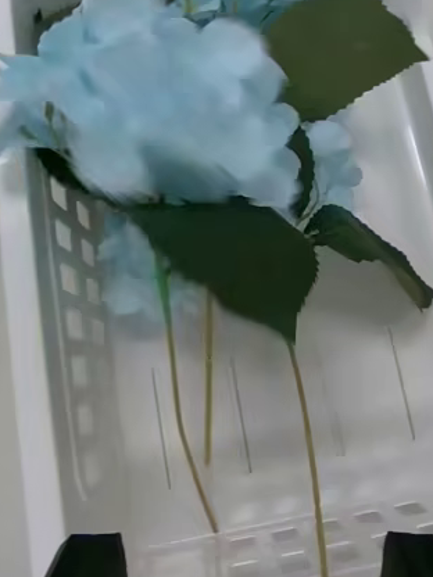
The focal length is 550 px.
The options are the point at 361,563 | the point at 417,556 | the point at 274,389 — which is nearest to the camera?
the point at 417,556

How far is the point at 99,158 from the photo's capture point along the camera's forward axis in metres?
0.231

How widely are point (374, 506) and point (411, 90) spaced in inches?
11.27

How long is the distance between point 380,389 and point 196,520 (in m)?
0.143

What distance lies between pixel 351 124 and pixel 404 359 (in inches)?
6.84

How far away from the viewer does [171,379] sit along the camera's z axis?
13.99 inches

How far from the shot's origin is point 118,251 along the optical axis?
1.022ft

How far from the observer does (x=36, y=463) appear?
24.9cm

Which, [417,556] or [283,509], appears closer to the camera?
[417,556]

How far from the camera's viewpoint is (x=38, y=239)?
27.8cm

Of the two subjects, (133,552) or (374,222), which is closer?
(133,552)

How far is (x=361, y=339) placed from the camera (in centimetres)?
35.9

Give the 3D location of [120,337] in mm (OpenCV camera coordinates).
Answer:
(-62, 32, 363)

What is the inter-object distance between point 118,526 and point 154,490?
0.102 feet

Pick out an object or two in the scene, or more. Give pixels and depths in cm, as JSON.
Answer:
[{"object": "blue flowers", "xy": [163, 100], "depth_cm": 22.6}]

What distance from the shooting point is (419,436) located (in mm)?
346

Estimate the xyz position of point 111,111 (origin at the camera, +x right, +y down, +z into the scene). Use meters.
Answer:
(-0.043, -0.074, 0.228)

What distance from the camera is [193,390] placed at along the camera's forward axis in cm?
35.4
